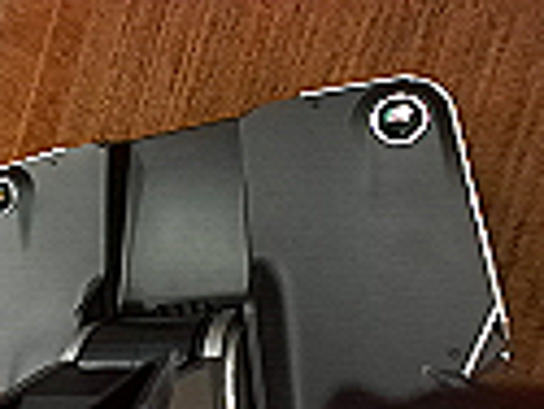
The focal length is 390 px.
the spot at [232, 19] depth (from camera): 77 cm.
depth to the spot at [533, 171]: 66 cm.
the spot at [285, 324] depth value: 41 cm.
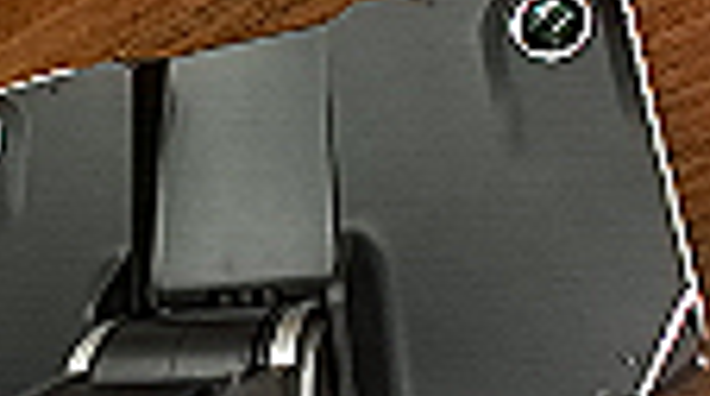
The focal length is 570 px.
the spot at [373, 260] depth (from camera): 43 cm.
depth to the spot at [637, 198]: 39 cm.
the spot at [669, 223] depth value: 39 cm.
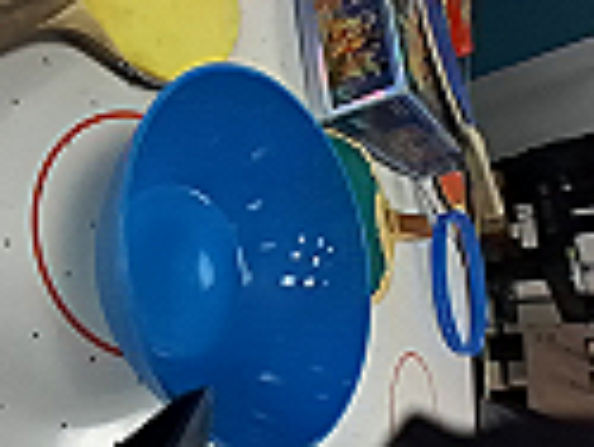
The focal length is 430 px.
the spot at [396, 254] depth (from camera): 48 cm.
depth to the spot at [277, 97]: 21 cm.
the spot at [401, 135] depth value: 41 cm.
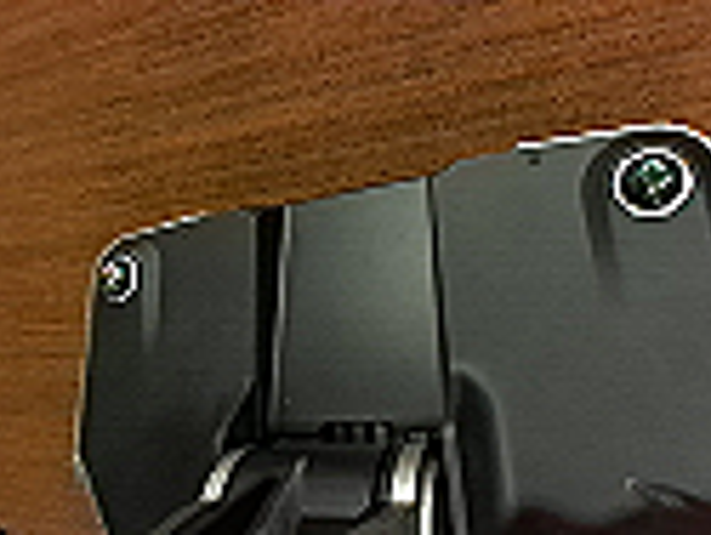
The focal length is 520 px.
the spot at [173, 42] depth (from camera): 87 cm.
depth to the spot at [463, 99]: 71 cm.
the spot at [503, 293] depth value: 42 cm.
